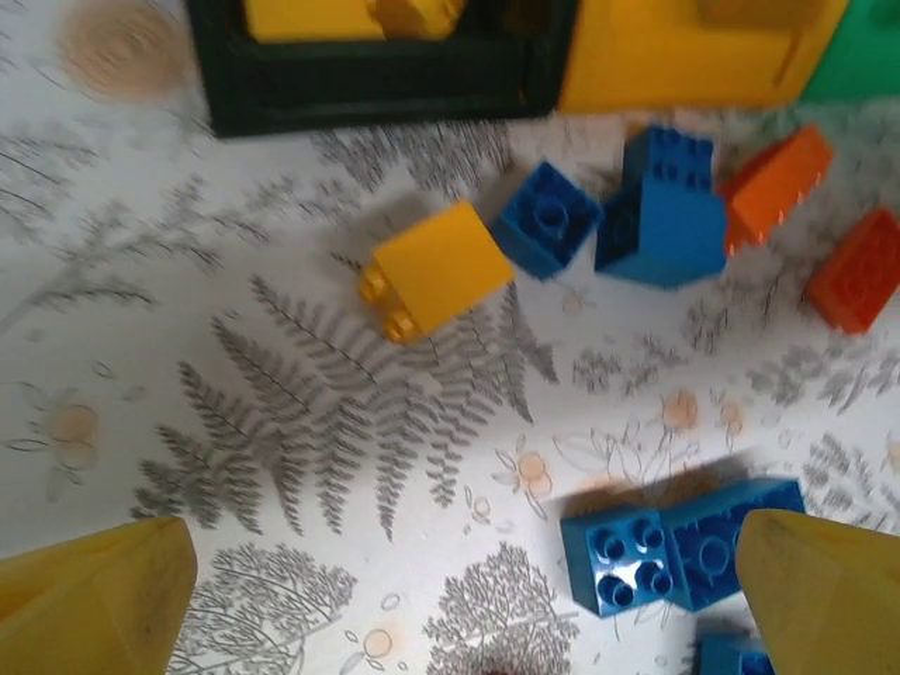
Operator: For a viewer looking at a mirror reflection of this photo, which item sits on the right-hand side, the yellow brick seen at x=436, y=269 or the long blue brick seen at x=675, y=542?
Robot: the yellow brick
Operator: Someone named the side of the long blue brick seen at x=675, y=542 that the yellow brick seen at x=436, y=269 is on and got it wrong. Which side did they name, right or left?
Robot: right
